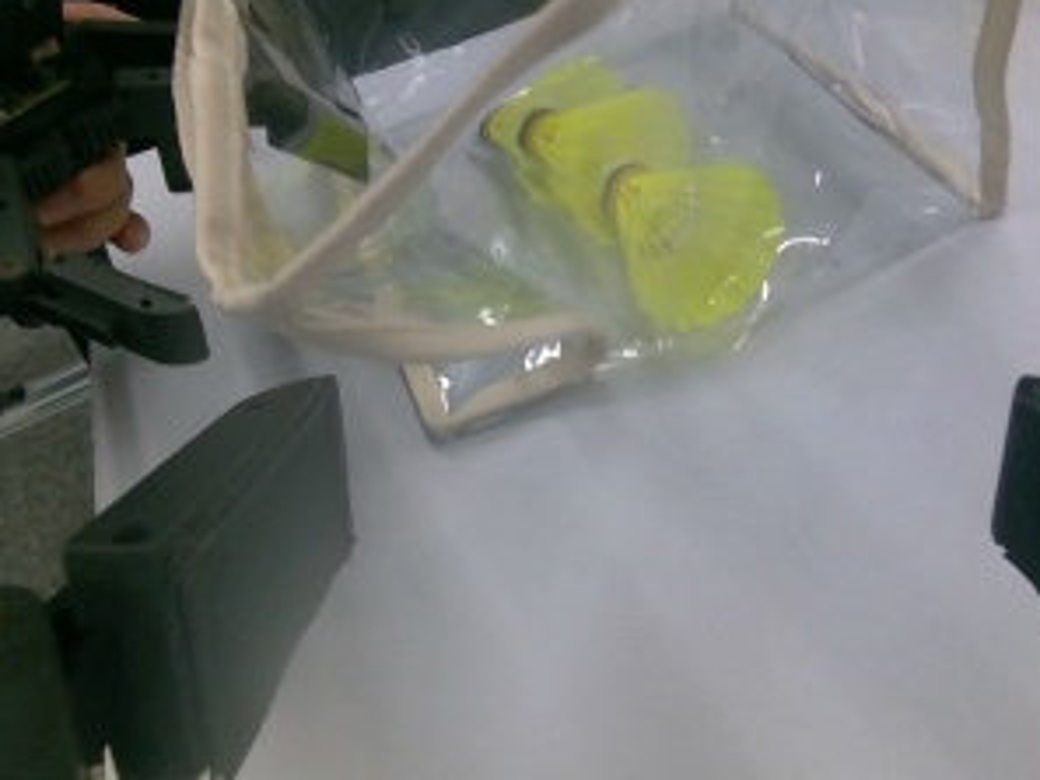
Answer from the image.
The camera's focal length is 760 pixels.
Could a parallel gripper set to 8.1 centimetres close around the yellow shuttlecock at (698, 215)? Yes.
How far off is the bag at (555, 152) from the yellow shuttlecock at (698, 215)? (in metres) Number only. 0.069
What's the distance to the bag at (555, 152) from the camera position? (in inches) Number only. 12.4
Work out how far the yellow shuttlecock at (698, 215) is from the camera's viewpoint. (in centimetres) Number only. 28.7
